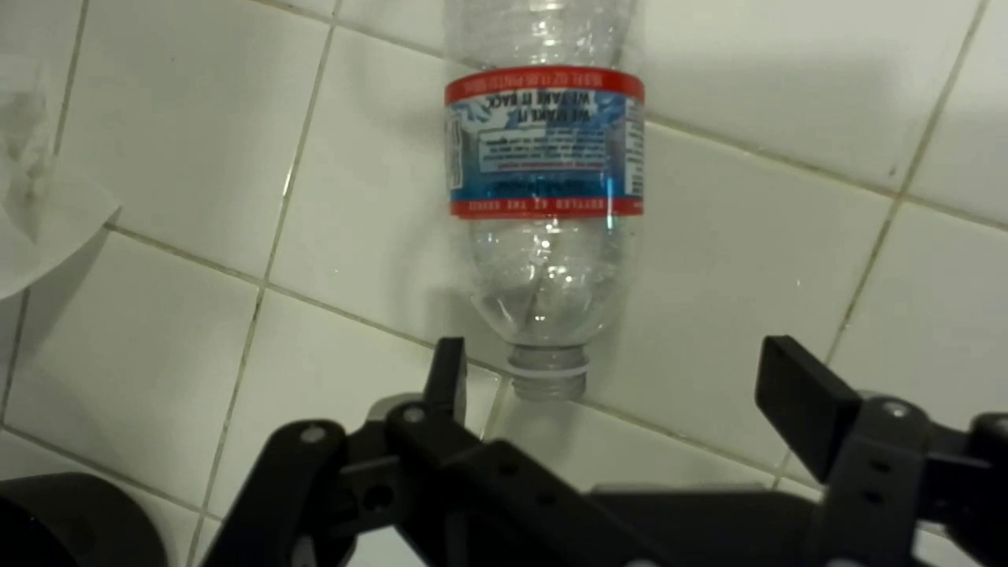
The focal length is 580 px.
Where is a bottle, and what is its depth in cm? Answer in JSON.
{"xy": [544, 101], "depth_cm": 15.9}
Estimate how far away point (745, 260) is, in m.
0.213
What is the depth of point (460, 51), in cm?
22.3
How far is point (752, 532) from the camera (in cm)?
8.7
